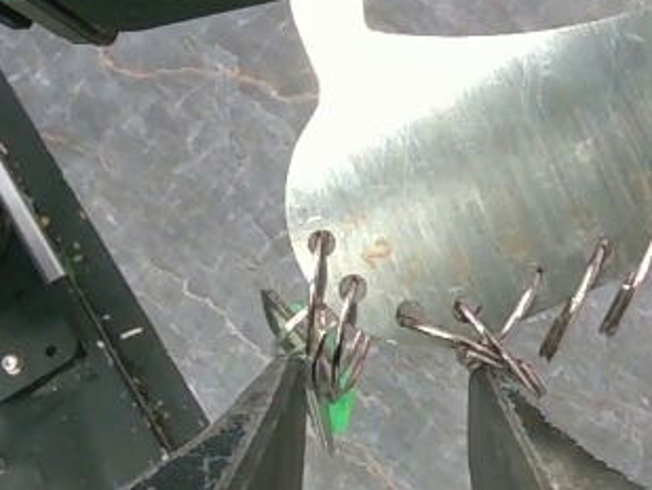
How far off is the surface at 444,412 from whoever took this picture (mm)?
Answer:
Looks like 475mm.
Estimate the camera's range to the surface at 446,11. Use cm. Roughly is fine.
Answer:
Approximately 58cm.
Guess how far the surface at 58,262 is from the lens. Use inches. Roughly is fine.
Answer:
Approximately 21in.
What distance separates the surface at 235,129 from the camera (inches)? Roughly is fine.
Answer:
22in from the camera.
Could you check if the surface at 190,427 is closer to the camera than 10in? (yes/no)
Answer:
No.
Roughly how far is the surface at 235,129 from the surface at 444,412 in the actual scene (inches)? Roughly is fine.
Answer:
I get 8in.
